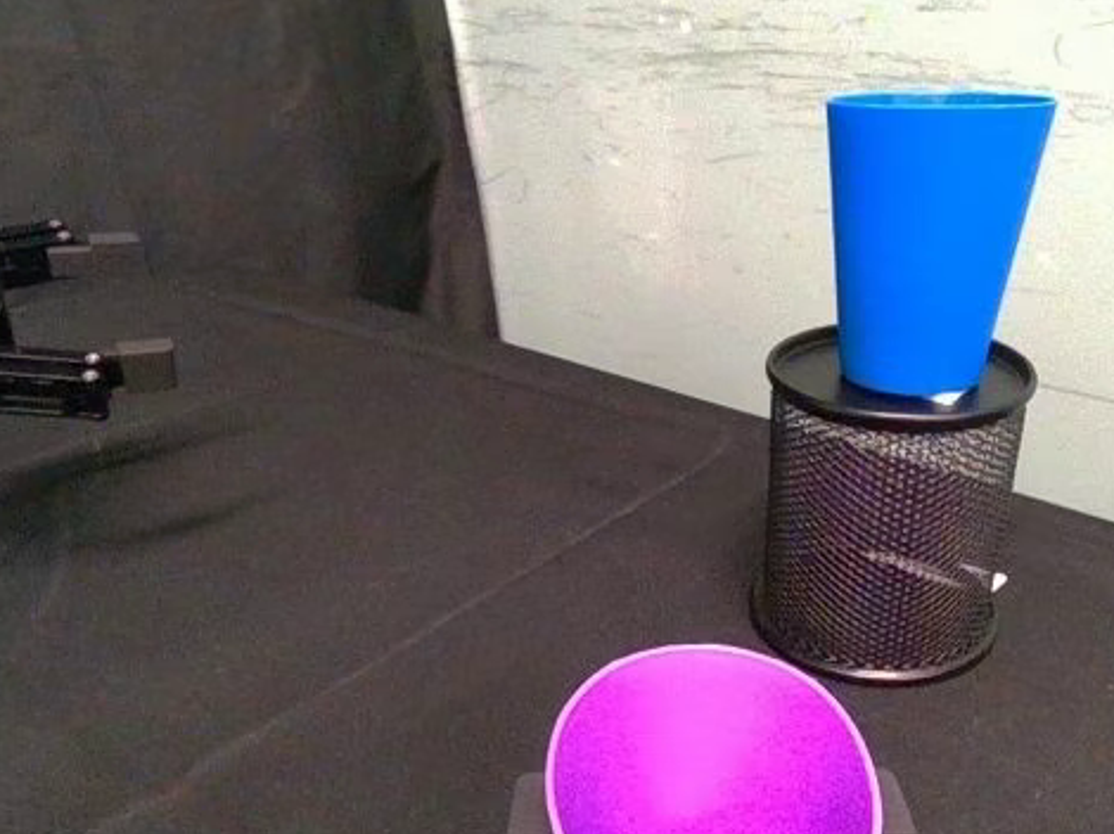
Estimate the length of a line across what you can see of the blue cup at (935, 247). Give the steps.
Actual span ≈ 5.1 cm
Endpoints: (835, 247), (1018, 247)
Span in the image = 1018 − 835 = 183 px
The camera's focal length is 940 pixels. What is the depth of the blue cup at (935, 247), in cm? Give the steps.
Depth = focal length × actual span / span in the image = 940 × 5.1 / 183 = 26.2 cm
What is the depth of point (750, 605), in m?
0.352
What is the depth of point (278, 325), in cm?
67.5
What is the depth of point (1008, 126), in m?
0.239
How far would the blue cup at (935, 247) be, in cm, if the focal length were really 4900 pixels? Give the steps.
Depth = focal length × actual span / span in the image = 4900 × 5.1 / 183 = 136.6 cm
